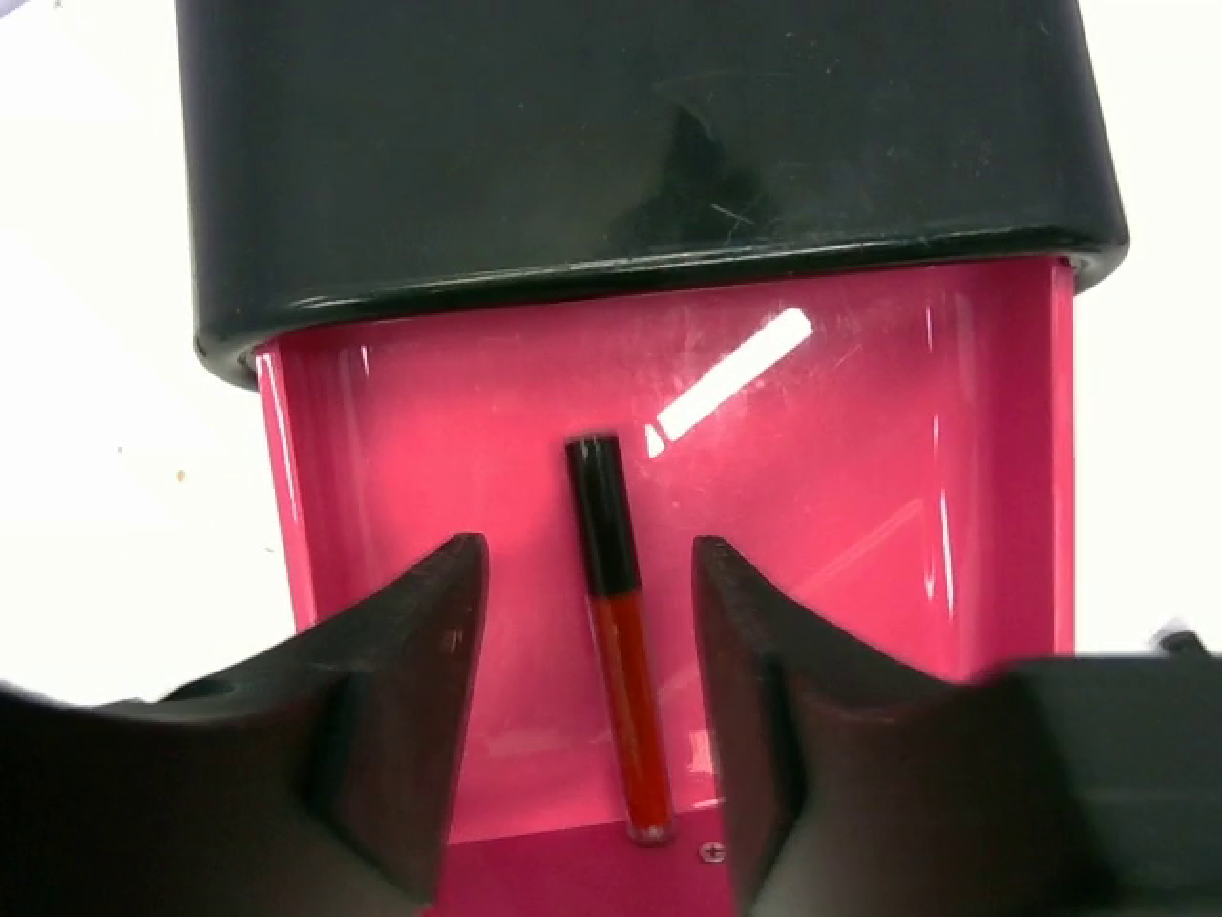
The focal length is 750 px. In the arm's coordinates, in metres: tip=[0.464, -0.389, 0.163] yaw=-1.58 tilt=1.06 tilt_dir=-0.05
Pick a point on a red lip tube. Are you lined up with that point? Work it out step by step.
Red lip tube: pixel (596, 467)
Spot straight below the gripper: (584, 559)
Error right in the picture ~ 0.003 m
Error up in the picture ~ 0.021 m
Picture right, in the arm's axes = (cos(yaw), sin(yaw)) = (cos(-1.58), sin(-1.58)) = (-0.009, -1.000)
Picture up, in the arm's axes = (-sin(yaw), cos(yaw)) = (1.000, -0.009)
Move = error right * picture right + error up * picture up = 0.003 * (-0.009, -1.000) + 0.021 * (1.000, -0.009) = (0.021, -0.003) m
Goal = tip + move = (0.464, -0.389) + (0.021, -0.003) = (0.485, -0.392) m
Length of the move = sqrt(0.021**2 + (-0.003)**2) = 0.021 m
Lined up (within 0.02 m)? 0.021 >= 0.02, so no
